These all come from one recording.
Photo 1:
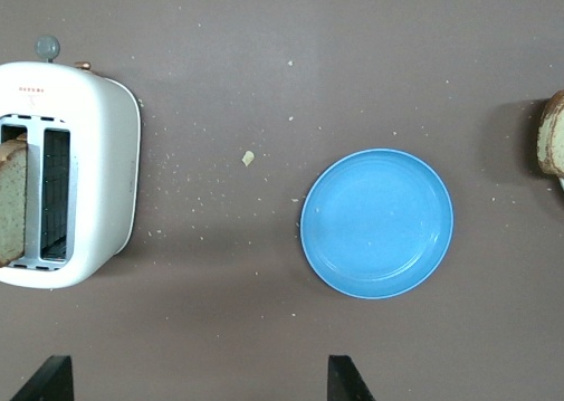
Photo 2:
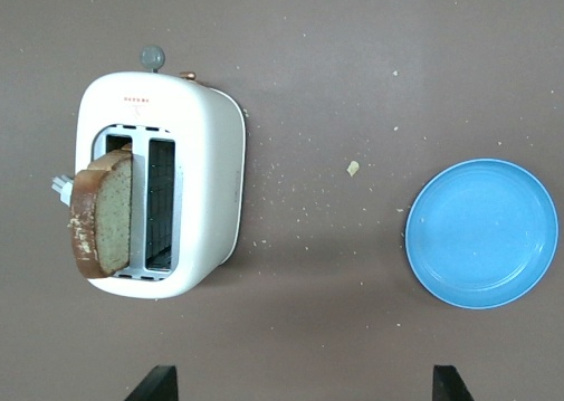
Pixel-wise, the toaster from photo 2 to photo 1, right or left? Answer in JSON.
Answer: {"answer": "left"}
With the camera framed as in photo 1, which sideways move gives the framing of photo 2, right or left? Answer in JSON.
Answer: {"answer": "left"}
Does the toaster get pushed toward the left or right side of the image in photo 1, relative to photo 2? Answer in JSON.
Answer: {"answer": "left"}
